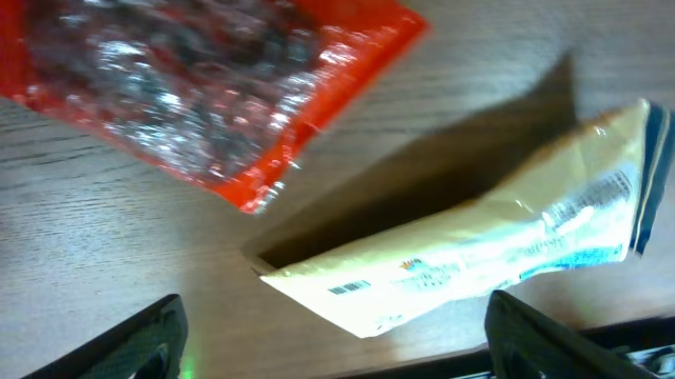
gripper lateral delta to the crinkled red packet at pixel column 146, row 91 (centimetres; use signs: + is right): -6.0
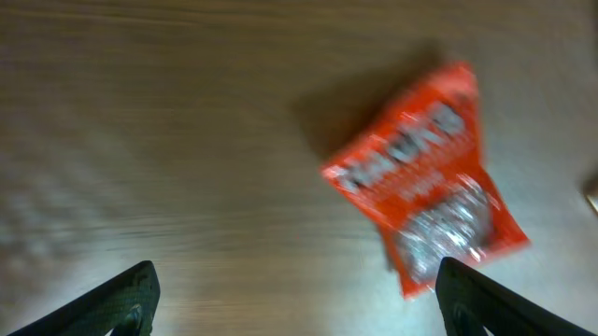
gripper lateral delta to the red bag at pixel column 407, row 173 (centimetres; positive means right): 7.4
